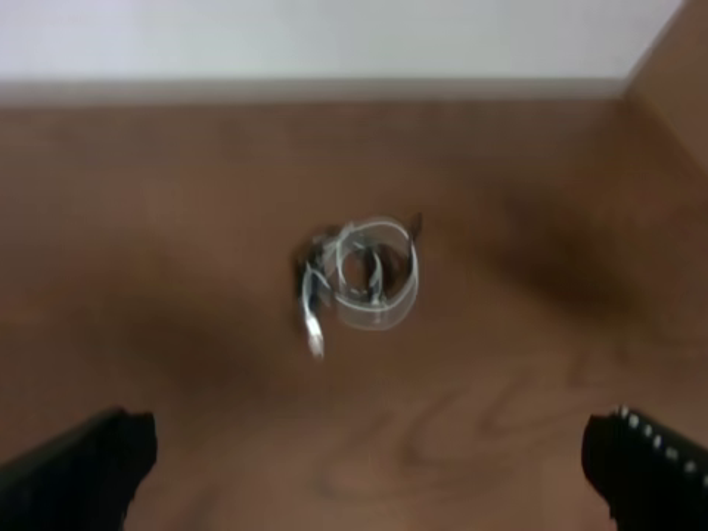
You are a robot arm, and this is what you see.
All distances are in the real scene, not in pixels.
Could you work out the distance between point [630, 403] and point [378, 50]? approximately 61.5 cm
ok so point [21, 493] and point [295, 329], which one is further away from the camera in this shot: point [295, 329]
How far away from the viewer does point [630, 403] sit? approximately 56.9 cm
